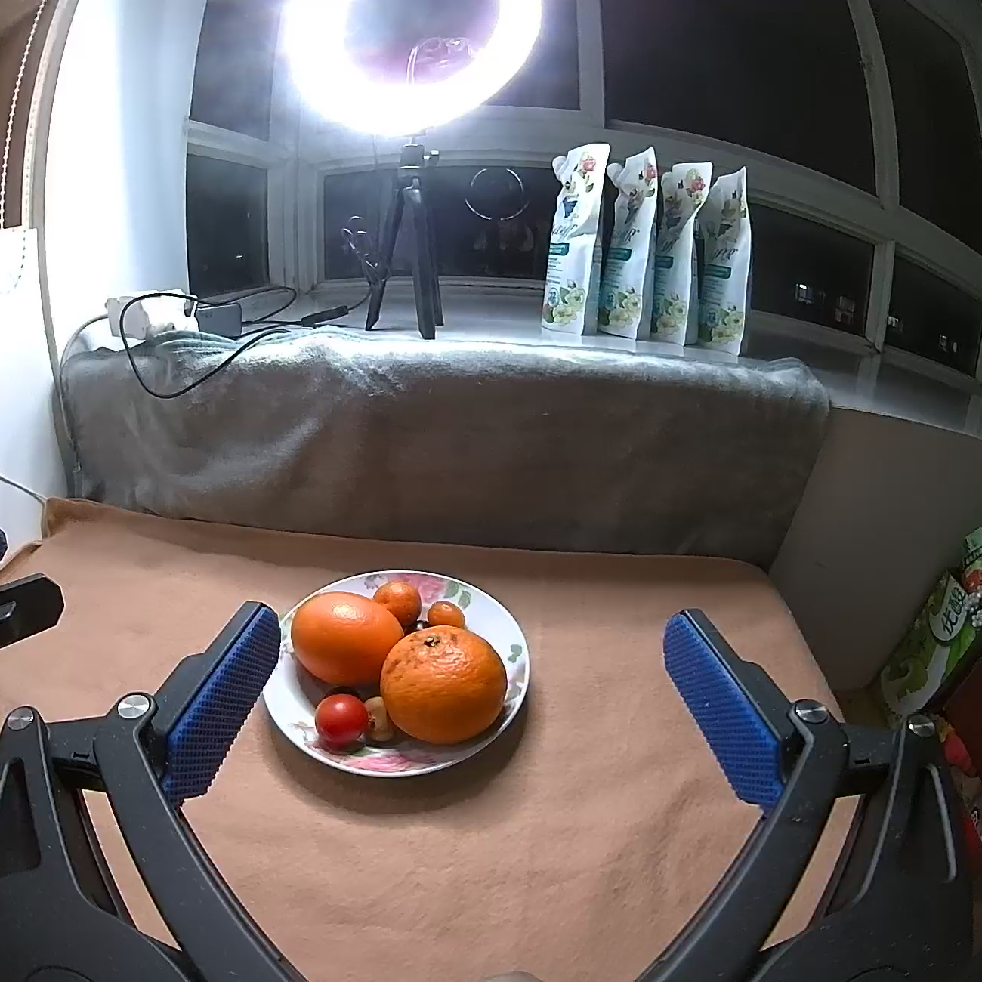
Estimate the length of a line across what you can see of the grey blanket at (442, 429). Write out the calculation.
Physical size ≈ 17.4 cm
Endpoints: (435, 541), (449, 341)
Apparent size = √((449 - 435)² + (541 - 341)²) = 200 px
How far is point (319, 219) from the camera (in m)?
1.00
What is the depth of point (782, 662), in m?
0.29
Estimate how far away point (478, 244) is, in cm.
102.1
